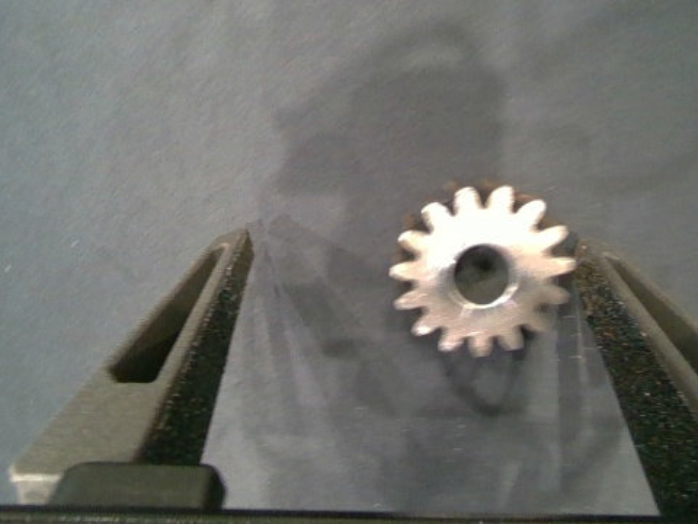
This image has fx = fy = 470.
How much farther than pixel (201, 114) is pixel (310, 467) from the camera (centimetres)? Roughly 2.7cm.
Tell me the distance from the camera to pixel (404, 255). (in centimetres) Roughly 12.7cm.
How far is the dark mat at (82, 131) from me, looking through this camera (centimetres)? Roughly 13.7cm.
does pixel (644, 379) sit closer to the lens than pixel (399, 415) does
Return a boolean. True
I'm wondering how far pixel (681, 159) is from pixel (515, 134). (in centimetres) Roughly 4.7cm.
